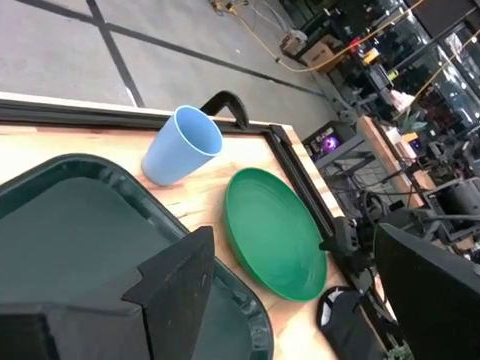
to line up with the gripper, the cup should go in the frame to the right.
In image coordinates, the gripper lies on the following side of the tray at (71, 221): right.
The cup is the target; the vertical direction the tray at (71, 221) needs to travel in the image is up.
